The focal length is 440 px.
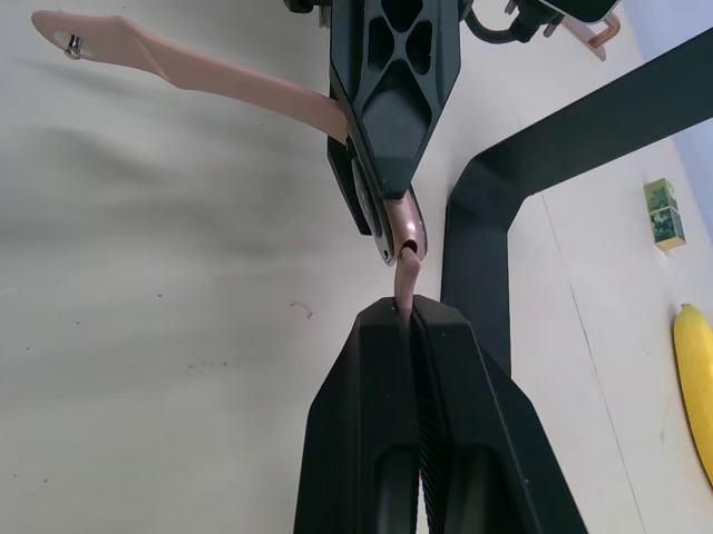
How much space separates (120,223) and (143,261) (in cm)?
1.6

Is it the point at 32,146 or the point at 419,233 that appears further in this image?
the point at 32,146

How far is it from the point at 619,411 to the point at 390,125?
0.322 metres

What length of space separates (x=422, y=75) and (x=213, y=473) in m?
0.137

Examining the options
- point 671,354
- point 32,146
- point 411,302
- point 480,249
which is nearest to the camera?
point 411,302

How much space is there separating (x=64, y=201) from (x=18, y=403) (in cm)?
6.4

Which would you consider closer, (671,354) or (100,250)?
(100,250)

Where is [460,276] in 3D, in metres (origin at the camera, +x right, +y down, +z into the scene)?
(0.058, 0.006, 0.248)

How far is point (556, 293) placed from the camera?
1.014 ft

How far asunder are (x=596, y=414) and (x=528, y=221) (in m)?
0.140

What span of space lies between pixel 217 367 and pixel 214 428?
0.021 m

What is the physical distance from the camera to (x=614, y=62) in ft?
1.791

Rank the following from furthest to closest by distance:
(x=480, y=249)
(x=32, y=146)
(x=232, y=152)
(x=480, y=249)
(x=232, y=152)
(x=32, y=146)

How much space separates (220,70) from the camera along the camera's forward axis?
102mm

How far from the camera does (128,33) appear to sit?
0.103m

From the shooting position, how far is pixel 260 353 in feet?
0.548

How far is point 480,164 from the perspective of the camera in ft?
0.852

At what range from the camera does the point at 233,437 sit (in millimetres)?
152

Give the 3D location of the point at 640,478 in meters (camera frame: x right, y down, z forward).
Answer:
(0.199, 0.151, 0.306)

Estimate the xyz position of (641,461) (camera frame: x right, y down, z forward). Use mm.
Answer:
(206, 142, 315)

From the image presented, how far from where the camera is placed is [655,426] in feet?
1.136

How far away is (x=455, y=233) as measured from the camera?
0.256 meters

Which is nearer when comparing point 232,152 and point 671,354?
point 232,152
